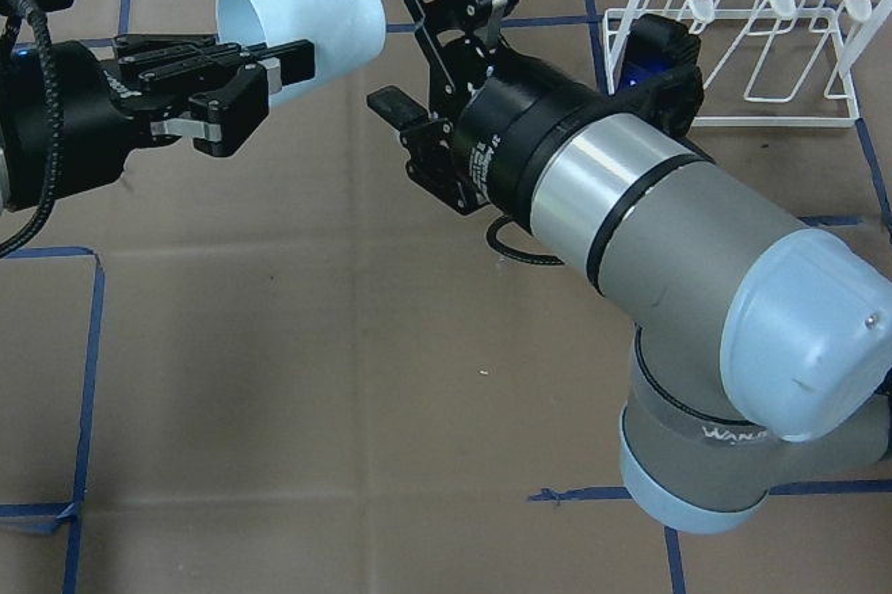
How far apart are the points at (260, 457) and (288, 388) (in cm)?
6.5
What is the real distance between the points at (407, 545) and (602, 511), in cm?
16.2
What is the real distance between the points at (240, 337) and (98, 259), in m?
0.160
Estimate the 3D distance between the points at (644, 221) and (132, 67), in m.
0.267
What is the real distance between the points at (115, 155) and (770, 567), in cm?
60.9
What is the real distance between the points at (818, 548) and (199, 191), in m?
0.615
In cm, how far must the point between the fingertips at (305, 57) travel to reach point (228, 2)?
7.0
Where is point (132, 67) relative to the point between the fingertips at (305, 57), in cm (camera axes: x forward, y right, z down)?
-5.0, -8.8, 1.5
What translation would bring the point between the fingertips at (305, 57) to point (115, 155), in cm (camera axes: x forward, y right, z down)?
-8.1, -8.9, 6.4
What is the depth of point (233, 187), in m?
0.917
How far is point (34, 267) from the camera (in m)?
0.896
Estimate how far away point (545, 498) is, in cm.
77.8
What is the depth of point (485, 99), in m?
0.461
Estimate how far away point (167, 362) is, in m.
0.847
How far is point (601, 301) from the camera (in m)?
0.845
